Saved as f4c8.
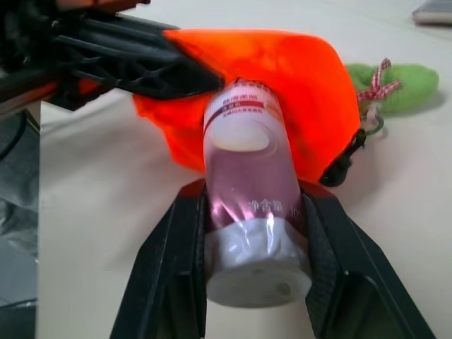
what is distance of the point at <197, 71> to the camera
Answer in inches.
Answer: 4.3
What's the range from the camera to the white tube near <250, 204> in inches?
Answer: 2.8
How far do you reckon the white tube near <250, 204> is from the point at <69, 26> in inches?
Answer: 4.2
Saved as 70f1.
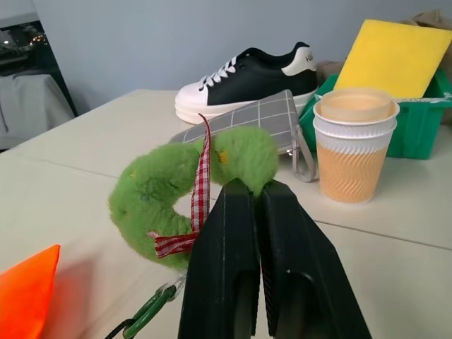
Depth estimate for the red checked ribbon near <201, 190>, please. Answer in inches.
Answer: 3.8
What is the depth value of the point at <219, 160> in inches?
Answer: 4.1
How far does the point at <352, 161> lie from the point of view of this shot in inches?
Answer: 10.1
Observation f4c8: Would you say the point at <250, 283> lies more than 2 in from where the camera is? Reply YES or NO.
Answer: YES
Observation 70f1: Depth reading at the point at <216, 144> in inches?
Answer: 4.2
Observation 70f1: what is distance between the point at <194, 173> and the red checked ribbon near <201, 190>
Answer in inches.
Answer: 0.5
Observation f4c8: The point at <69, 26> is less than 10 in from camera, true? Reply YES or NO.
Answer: YES
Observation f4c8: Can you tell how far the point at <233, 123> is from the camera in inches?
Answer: 3.7
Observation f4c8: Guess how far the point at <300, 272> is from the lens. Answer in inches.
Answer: 2.6
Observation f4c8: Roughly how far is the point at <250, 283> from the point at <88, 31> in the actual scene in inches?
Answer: 4.4
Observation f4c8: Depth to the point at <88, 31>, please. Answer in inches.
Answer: 4.4
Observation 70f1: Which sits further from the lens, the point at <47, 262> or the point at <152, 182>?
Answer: point at <47, 262>
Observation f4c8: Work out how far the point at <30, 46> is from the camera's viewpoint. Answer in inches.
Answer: 4.6
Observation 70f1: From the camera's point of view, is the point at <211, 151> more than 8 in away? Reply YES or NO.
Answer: NO
